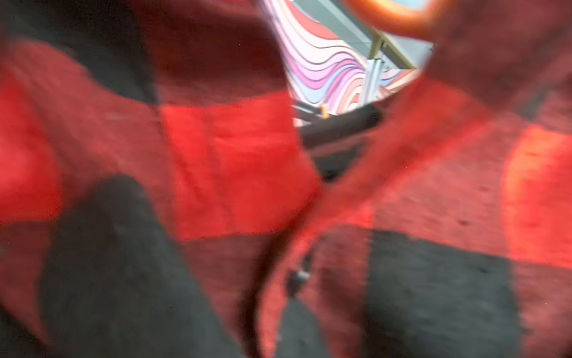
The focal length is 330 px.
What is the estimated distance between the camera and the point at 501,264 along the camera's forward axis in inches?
2.91

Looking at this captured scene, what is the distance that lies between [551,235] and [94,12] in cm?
10.2

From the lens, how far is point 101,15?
6.3cm

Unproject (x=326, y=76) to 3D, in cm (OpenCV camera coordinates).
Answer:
(9.6, -23.0, 82.1)

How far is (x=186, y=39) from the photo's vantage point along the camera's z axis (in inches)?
2.64

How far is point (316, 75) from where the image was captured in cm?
80.2

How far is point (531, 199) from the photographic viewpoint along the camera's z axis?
7.2 centimetres

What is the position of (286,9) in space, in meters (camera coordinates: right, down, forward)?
(0.000, -0.332, 0.715)

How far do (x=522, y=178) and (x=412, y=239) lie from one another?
24 millimetres

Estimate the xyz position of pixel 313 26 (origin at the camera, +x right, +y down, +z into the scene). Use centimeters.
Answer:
(6.2, -32.3, 77.5)

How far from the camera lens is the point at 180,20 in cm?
6.5

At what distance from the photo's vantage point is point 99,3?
0.062m

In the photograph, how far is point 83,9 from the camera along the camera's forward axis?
62 millimetres

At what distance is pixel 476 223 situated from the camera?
7.2 centimetres
